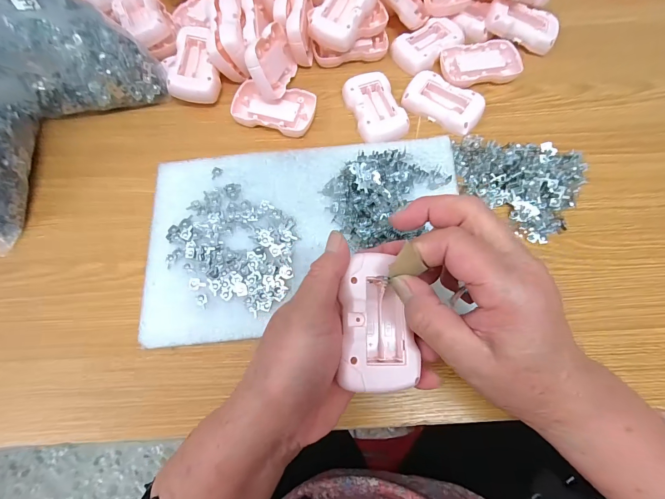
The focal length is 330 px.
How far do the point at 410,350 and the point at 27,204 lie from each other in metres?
0.396

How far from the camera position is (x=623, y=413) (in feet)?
0.595

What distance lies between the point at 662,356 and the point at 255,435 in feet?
1.135

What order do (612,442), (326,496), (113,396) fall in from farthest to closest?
(326,496) → (113,396) → (612,442)

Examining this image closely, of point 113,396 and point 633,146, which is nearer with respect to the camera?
point 113,396

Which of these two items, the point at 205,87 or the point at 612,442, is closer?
the point at 612,442

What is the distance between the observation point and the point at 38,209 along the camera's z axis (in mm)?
343

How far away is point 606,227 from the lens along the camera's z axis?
329mm

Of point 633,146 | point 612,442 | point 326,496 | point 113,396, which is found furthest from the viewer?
point 633,146

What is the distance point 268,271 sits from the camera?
30.0cm

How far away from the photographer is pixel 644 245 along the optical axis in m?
0.325

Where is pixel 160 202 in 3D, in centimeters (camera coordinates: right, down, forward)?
(-17.2, -4.7, 33.2)

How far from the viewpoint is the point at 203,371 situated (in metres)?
0.287

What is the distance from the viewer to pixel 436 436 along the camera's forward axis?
0.458 metres

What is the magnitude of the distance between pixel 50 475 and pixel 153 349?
1116mm

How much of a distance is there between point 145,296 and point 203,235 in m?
0.074

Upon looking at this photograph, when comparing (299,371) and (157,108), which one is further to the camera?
(157,108)

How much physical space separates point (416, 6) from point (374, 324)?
420 mm

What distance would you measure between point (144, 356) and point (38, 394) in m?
0.103

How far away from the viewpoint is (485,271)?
166 millimetres

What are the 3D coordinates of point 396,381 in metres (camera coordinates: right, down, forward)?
(0.039, 0.079, 0.198)

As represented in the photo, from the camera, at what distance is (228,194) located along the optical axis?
33.2cm

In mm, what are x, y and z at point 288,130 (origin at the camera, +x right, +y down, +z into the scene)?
(-48, -129, 360)
